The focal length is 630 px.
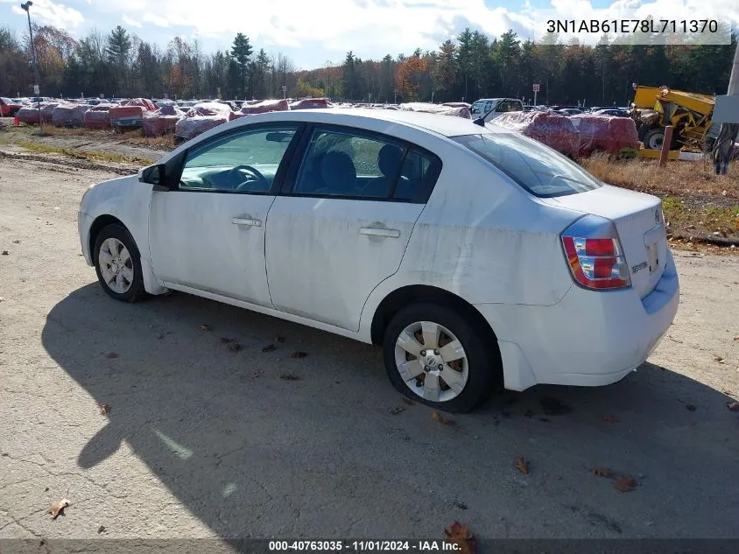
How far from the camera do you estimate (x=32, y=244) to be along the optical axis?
7696 mm

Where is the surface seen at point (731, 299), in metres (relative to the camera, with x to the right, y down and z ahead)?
(3.46, 0.22, 6.04)

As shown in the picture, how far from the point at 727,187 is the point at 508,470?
41.9 feet

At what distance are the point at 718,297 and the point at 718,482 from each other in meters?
3.46

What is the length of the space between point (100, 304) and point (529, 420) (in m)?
3.85

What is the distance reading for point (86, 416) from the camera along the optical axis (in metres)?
3.70

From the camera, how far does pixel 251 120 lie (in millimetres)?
4624

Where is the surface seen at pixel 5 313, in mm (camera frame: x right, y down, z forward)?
(-3058, 309, 5310)

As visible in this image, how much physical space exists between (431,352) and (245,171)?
6.52 ft

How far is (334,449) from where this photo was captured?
134 inches

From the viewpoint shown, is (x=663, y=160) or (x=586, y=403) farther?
(x=663, y=160)

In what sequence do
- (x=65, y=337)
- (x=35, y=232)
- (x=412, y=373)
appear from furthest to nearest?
(x=35, y=232)
(x=65, y=337)
(x=412, y=373)

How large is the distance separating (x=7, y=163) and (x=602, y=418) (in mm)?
19061

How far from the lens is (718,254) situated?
26.1ft

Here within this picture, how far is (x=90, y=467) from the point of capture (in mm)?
3206

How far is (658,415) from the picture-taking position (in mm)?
3855

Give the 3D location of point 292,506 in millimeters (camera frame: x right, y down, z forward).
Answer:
(-360, 1066, 2937)

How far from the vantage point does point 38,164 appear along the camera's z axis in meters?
17.8

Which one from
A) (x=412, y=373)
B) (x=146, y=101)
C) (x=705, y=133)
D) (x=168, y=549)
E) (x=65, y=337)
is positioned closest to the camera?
(x=168, y=549)

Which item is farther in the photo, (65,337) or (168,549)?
(65,337)

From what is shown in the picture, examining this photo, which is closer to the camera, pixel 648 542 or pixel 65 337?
pixel 648 542

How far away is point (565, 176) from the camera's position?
13.2ft

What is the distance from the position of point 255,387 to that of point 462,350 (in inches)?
55.8
